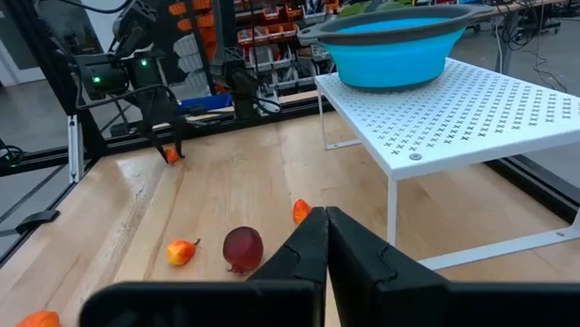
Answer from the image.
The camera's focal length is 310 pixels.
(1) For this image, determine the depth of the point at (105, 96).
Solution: Looks like 55.9 centimeters.
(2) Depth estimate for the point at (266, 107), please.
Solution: Looks like 76.3 centimeters.
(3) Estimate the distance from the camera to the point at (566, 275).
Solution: Close to 28.4 centimeters.
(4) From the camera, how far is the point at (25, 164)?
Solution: Approximately 72.7 centimeters.
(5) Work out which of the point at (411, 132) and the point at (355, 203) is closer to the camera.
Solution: The point at (411, 132) is closer.
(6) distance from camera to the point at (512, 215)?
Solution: The depth is 36.1 centimeters.
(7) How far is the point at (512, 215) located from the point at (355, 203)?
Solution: approx 19.1 centimeters
